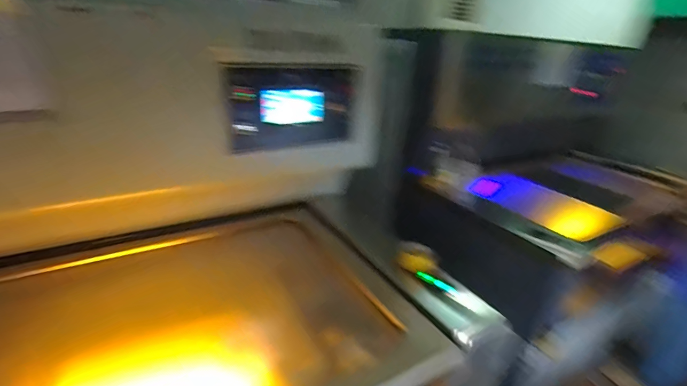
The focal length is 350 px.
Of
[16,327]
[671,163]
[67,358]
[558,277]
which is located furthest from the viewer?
[671,163]

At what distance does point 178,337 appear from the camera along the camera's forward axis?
1.267 meters

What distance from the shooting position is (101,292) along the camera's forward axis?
108.4 centimetres

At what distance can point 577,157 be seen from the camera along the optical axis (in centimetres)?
196.1

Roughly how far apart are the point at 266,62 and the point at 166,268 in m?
0.750

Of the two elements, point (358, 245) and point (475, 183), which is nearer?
point (358, 245)

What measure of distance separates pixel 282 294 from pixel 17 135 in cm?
110.2

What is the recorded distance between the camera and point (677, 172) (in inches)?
66.83

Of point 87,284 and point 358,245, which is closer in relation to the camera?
point 87,284

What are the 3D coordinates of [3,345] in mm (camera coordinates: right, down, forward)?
(-971, 435, 1009)

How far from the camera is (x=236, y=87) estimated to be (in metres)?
0.949

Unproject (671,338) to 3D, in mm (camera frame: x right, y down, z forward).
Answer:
(1545, 689, 1665)

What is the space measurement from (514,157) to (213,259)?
1719 mm

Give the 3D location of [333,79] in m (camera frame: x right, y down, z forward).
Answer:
(-0.031, -0.361, 1.119)

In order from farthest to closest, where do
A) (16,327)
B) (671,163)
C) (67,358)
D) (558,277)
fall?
(671,163), (558,277), (67,358), (16,327)

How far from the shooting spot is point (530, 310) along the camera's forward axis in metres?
1.606

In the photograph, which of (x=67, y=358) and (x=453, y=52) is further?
(x=453, y=52)

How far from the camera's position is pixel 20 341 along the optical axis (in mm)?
1023

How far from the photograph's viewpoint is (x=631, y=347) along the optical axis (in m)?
1.777

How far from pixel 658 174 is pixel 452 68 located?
113.7 cm

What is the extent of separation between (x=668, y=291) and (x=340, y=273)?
5.161ft

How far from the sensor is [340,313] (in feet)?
5.623

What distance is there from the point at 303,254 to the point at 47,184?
963 millimetres
